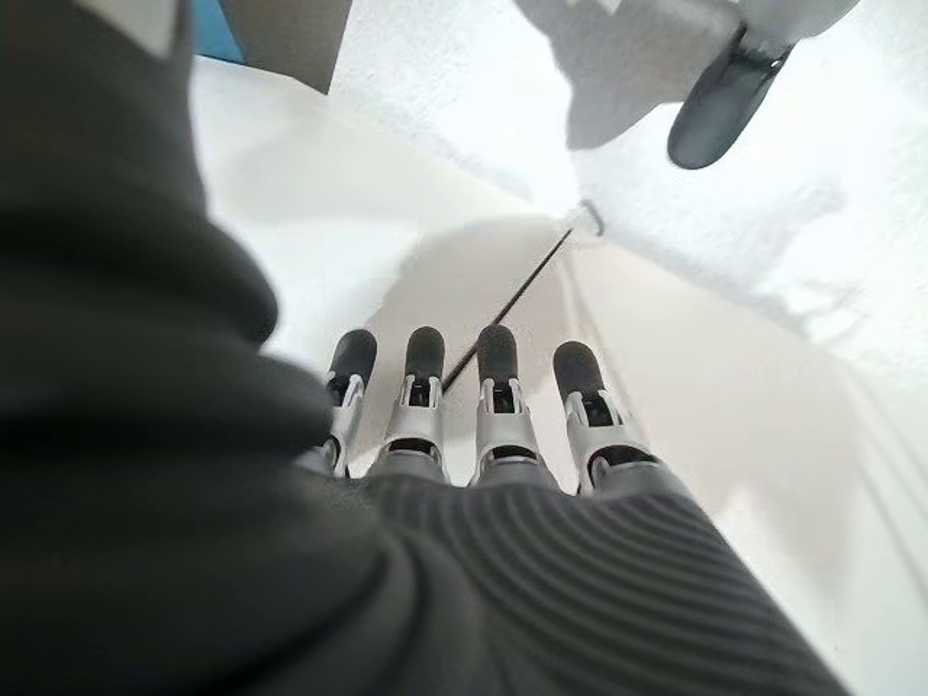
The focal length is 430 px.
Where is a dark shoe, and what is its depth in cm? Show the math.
Location: (727, 94)
Edge pixels: (697, 83), (751, 117)
Size in the image = sqrt((751 - 697)^2 + (117 - 83)^2) = 64 px
Real size ≈ 6.4 cm
Distance from the camera = focal length * real size / size in the image = 430 * 6.4 / 64 = 43.0 cm
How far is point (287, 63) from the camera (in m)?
0.548
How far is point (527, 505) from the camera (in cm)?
7.1
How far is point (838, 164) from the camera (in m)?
0.430
